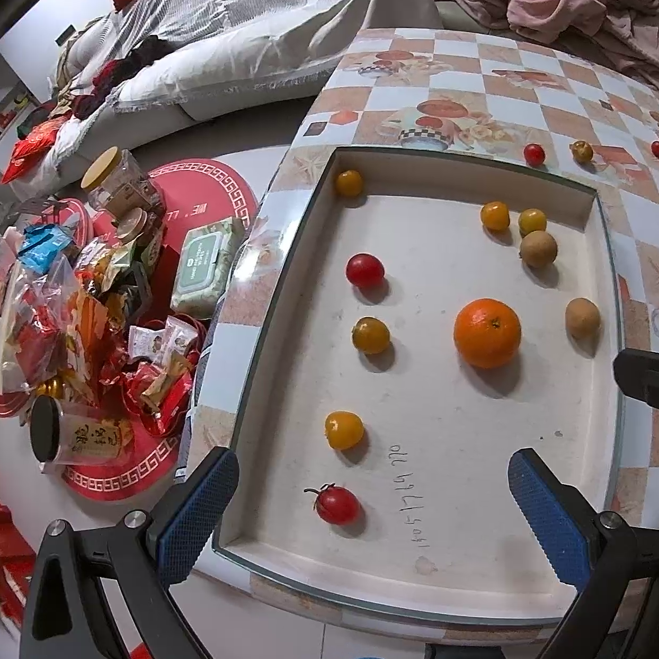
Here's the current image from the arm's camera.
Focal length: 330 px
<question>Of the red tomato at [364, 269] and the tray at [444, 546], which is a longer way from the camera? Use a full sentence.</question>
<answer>Measured from the camera, the farther of the red tomato at [364, 269] and the tray at [444, 546] is the red tomato.</answer>
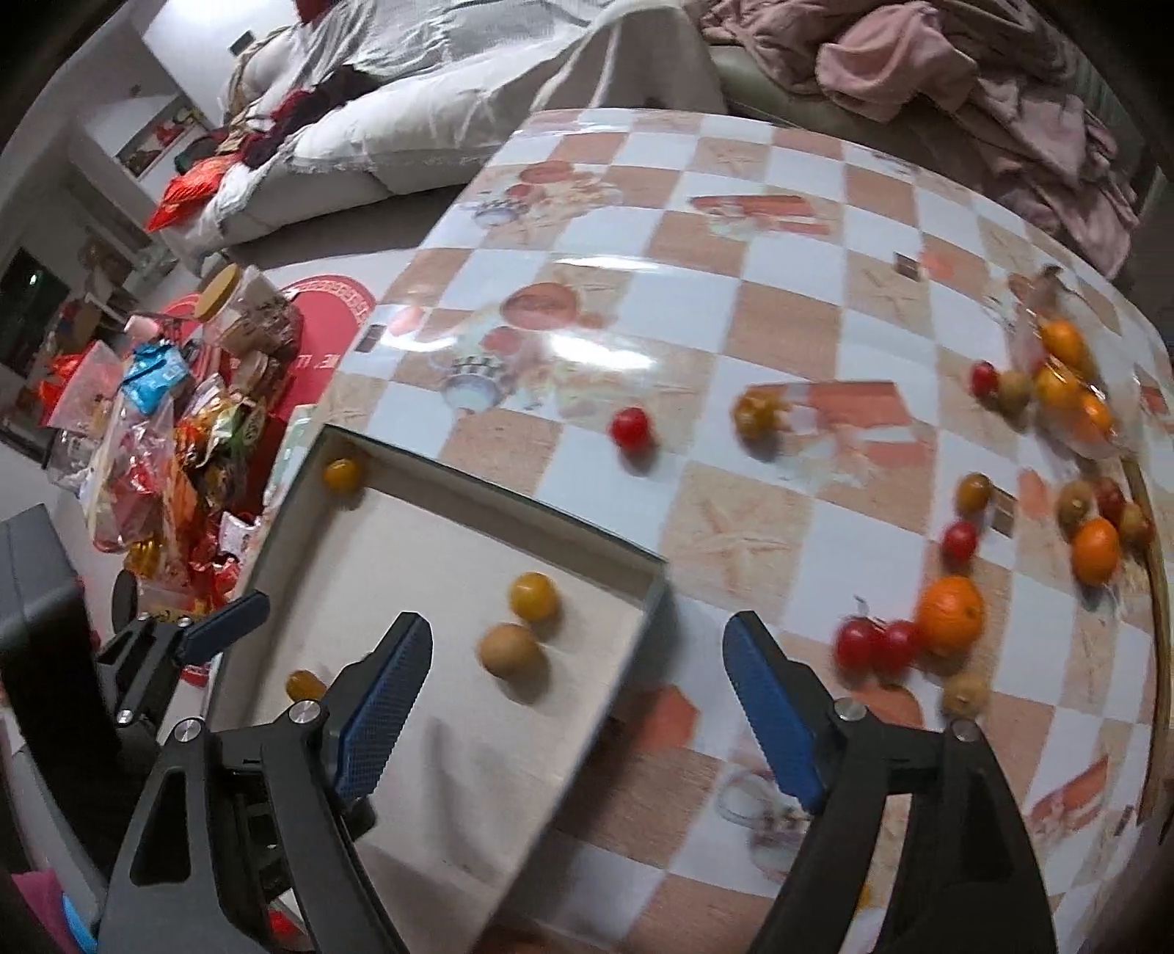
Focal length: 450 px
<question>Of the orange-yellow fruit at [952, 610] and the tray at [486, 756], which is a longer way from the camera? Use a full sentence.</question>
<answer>Measured from the camera, the farther of the orange-yellow fruit at [952, 610] and the tray at [486, 756] is the tray.</answer>
